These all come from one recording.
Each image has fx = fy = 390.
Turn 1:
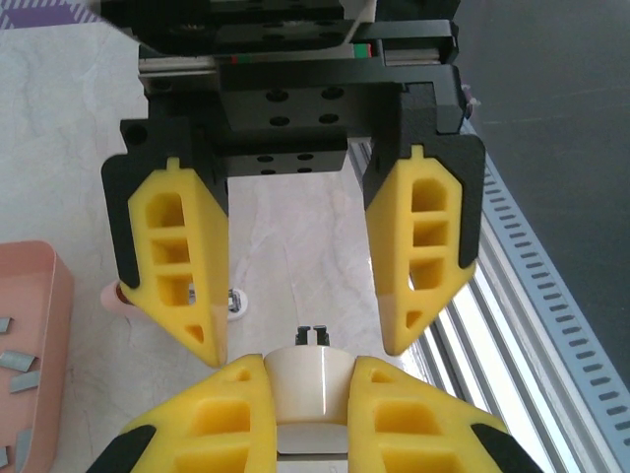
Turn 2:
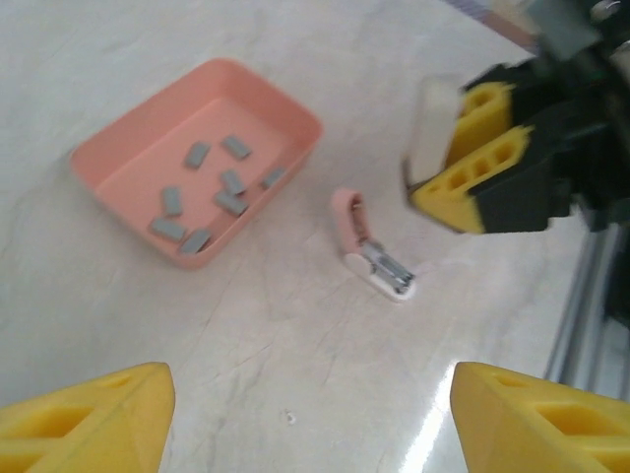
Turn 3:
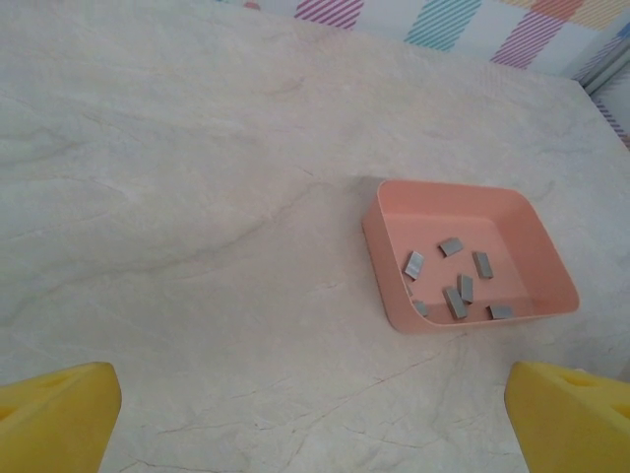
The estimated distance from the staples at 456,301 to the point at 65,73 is 39.3cm.
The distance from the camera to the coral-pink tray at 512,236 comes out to 39.9cm.
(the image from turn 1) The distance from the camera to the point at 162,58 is 11.4cm.
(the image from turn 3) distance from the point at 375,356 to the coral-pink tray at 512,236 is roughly 21.3cm
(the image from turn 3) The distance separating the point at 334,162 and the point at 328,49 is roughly 19.0cm.
